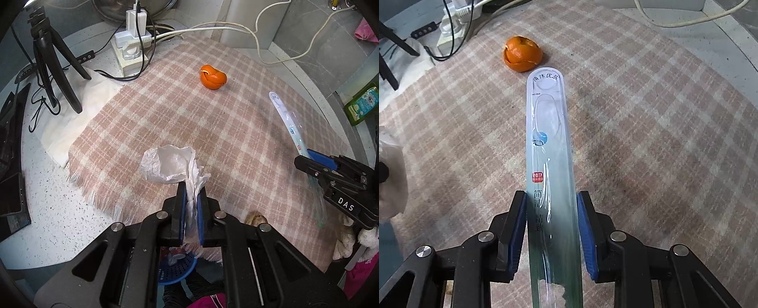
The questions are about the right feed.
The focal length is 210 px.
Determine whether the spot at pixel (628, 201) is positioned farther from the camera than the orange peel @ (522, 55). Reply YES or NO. NO.
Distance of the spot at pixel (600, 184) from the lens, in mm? ~183 millimeters.
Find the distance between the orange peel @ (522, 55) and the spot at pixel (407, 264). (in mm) ~225 millimeters.
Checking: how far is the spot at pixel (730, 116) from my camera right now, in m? ~0.204 meters.
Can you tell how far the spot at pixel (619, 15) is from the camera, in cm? ~28.0 centimeters.
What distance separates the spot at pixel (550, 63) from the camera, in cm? ~24.5 centimeters.
